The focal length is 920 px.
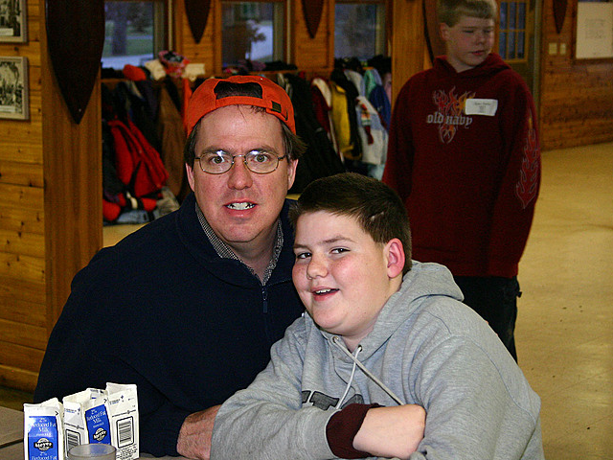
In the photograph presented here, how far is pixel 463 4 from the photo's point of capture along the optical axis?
3.37 metres

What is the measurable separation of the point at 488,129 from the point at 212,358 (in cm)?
173

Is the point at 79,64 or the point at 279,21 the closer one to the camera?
the point at 79,64

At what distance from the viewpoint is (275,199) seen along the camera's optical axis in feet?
6.53

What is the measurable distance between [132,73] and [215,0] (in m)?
1.82

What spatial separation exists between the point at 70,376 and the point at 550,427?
242 centimetres

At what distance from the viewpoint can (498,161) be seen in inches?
132

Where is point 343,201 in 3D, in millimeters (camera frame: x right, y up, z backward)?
(70, 53, -1751)

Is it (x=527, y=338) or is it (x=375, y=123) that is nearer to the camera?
(x=527, y=338)

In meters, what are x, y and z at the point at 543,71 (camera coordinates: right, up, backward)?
(3.38, 2.26, -13.21)

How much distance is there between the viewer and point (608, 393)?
4.15m

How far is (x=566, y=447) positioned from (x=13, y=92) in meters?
2.74

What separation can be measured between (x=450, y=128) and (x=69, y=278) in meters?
1.84

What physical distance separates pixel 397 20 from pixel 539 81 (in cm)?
878

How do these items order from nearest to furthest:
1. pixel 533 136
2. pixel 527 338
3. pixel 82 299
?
1. pixel 82 299
2. pixel 533 136
3. pixel 527 338

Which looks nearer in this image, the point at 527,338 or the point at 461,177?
the point at 461,177

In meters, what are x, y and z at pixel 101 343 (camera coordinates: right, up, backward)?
(-0.43, -0.24, -1.91)

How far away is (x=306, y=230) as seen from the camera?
1.76 meters

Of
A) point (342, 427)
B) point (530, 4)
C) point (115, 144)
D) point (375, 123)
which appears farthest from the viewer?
point (530, 4)

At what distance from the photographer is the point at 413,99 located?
3.58 metres

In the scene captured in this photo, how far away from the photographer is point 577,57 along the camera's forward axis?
1381cm

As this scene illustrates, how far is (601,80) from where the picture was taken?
14.4 meters

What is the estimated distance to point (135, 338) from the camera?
75.2 inches
